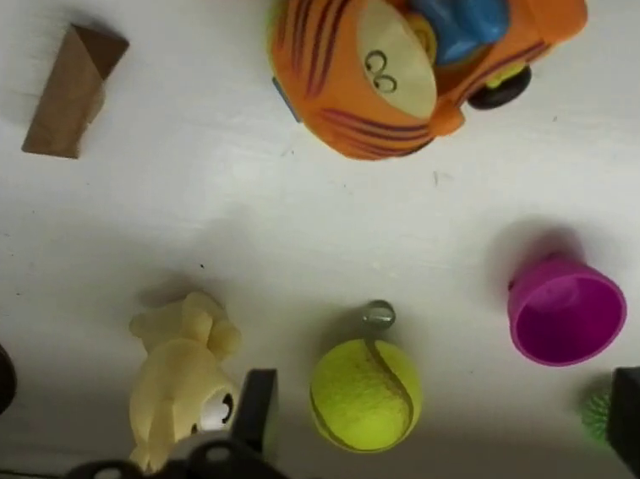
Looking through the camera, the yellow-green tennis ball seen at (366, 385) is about 33 centimeters away.
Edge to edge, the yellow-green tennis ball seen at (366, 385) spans 6 centimeters.
